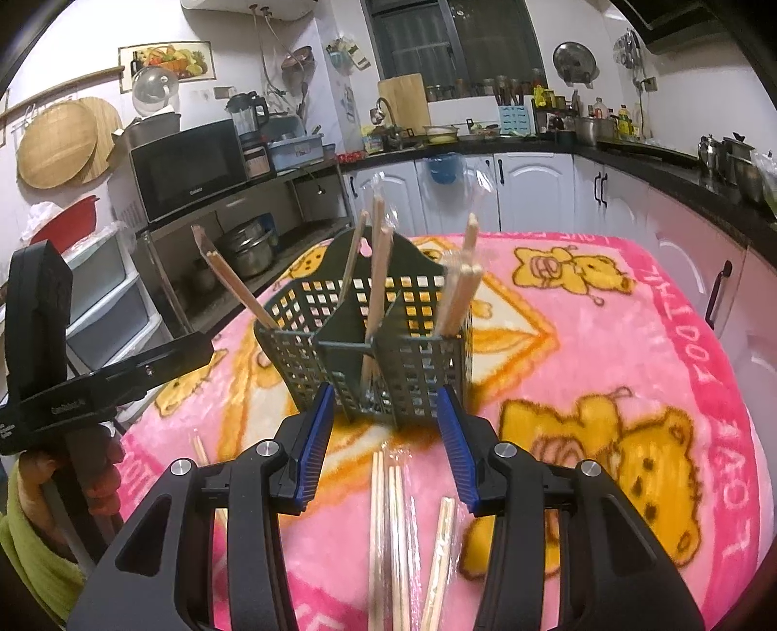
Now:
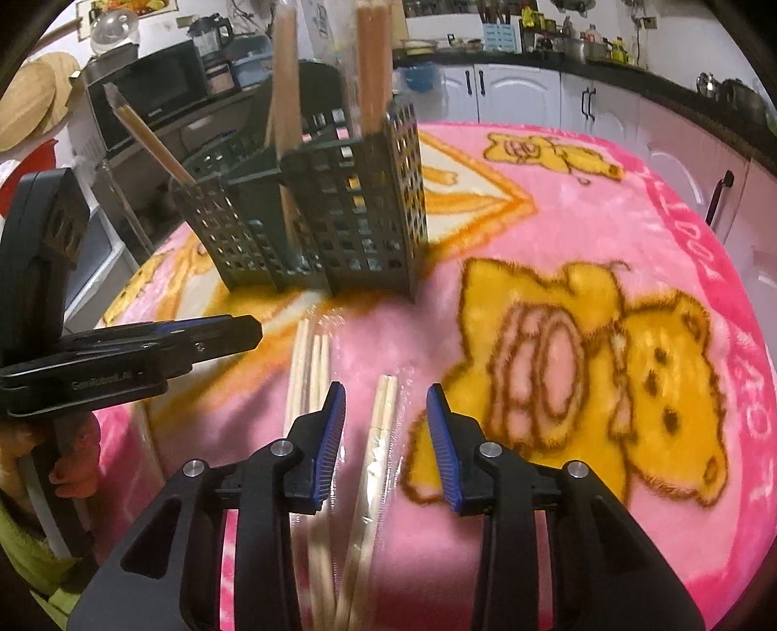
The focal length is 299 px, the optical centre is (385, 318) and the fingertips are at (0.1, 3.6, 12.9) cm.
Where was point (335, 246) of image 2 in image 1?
[406, 399]
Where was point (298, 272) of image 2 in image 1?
[370, 411]
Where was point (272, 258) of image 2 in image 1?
[348, 399]
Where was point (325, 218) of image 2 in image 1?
[401, 382]
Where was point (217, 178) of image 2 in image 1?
[308, 336]
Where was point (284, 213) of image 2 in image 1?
[364, 370]
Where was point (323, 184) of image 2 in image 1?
[404, 361]
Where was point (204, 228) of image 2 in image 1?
[285, 366]
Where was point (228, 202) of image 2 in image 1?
[314, 354]
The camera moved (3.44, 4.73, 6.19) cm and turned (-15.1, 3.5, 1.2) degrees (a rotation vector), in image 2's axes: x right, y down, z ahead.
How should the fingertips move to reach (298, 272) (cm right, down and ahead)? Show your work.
Match in image 1: (370, 411)
Lens distortion: too large to triangulate
Depth ~ 21.1 cm
Right of the camera ~ -6.4 cm
Down from the camera ~ -3.4 cm
Offset = (right, down, depth) - fingertips = (-6.4, -3.4, 21.1) - (0.1, 3.6, 12.9) = (-6.5, -7.0, 8.2) cm
Between the fingers? no
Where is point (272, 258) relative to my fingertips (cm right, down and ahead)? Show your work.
Match in image 1: (348, 399)
Lens distortion: too large to triangulate
Depth ~ 20.7 cm
Right of the camera ~ -8.4 cm
Down from the camera ~ -4.4 cm
Offset = (right, down, depth) - fingertips = (-8.4, -4.4, 20.7) - (0.1, 3.6, 12.9) = (-8.5, -8.0, 7.8) cm
Between the fingers? no
